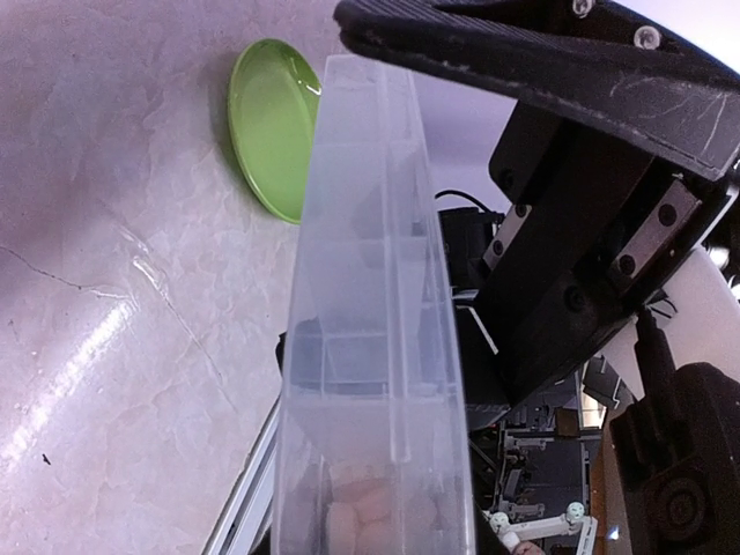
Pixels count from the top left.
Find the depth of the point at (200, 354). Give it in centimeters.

about 22.1 cm

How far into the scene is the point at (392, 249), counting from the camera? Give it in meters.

about 0.095 m

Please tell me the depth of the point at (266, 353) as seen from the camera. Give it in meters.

about 0.282 m

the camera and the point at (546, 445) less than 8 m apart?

yes

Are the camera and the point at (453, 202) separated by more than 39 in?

no

